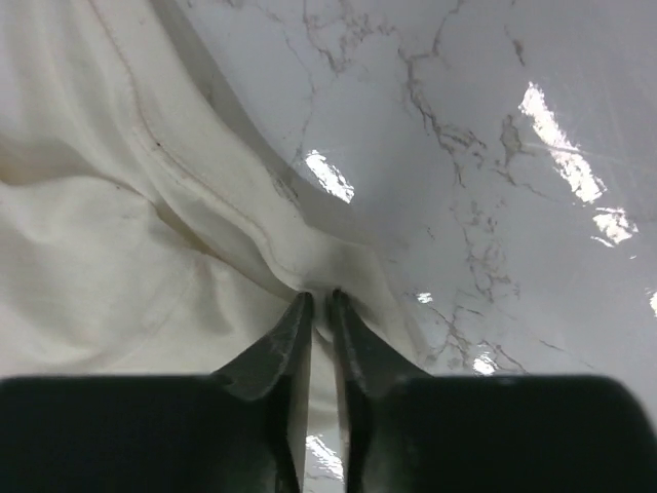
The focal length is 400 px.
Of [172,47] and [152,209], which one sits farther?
[152,209]

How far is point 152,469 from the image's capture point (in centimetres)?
3.0

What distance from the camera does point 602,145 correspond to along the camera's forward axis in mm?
103

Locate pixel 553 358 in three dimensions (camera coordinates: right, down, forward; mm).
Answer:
(79, 39, 139)

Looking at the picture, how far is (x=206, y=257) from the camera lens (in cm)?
15.4

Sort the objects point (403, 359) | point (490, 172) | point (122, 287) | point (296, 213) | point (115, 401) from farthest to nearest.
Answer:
point (122, 287) → point (296, 213) → point (490, 172) → point (403, 359) → point (115, 401)

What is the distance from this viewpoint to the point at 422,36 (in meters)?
0.10

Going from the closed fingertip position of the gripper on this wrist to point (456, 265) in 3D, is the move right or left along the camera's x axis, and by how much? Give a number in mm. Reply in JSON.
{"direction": "right", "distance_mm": 44}

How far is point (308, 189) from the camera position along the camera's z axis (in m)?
0.13

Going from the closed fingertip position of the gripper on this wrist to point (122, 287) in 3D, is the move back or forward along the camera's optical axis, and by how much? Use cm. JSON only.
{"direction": "forward", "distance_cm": 1.9}

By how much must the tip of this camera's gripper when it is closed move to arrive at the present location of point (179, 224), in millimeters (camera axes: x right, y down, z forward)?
(-53, -29, 1)

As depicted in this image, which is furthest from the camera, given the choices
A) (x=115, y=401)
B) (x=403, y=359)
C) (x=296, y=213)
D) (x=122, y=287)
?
(x=122, y=287)

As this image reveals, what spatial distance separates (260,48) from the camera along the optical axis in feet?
0.38

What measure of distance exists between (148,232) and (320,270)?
6.8 centimetres

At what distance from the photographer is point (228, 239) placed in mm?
147

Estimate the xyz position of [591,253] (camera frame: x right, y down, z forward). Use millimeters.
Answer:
(78, 2, 117)

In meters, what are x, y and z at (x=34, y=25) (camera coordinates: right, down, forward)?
(-0.094, -0.072, 0.128)

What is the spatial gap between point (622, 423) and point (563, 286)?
0.10 m

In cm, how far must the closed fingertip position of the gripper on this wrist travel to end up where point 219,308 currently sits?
4.3

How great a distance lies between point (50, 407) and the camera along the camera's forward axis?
0.03 m

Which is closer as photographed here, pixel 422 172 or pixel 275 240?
pixel 422 172

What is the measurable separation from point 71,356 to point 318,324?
0.422 ft

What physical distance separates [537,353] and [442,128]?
8.6cm

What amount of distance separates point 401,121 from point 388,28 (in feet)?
0.08

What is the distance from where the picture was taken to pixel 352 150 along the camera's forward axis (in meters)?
0.12
